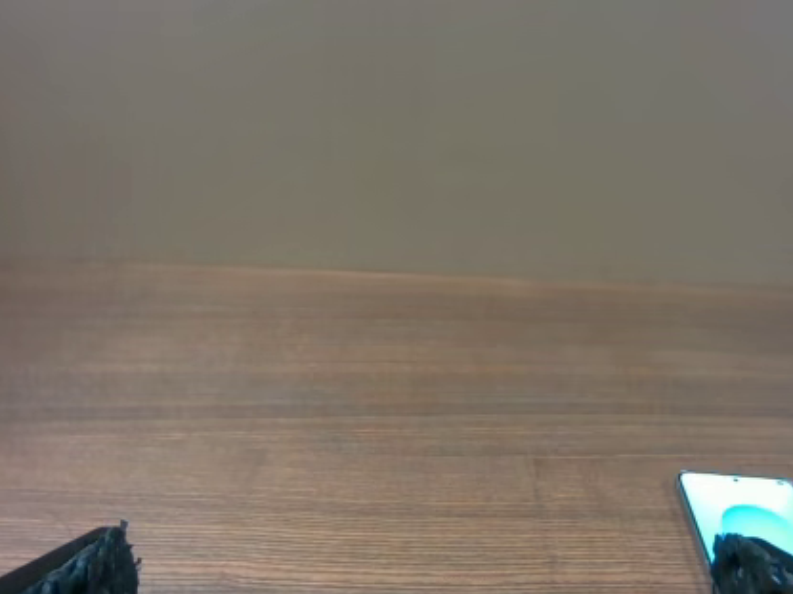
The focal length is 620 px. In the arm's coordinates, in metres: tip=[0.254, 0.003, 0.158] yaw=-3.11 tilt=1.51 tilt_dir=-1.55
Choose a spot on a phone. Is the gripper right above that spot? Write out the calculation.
Phone: at (744, 505)
Where the gripper would land: below the image
Gap right in the image ≈ 0.185 m
Gap up in the image ≈ 0.194 m
Image right, in the arm's axes = (cos(yaw), sin(yaw)) = (cos(-3.11), sin(-3.11)) = (-1.000, -0.032)
Image up, in the arm's axes = (-sin(yaw), cos(yaw)) = (0.032, -1.000)
Move = gap right · image right + gap up · image up = 0.185 · (-1.000, -0.032) + 0.194 · (0.032, -1.000) = (-0.179, -0.200) m
Target = tip + move = (0.254, 0.003) + (-0.179, -0.200) = (0.075, -0.197) m
Length of the move = √((-0.179)² + (-0.200)²) = 0.268 m
Lined up (within 0.02 m)? 0.268 ≥ 0.02, so no
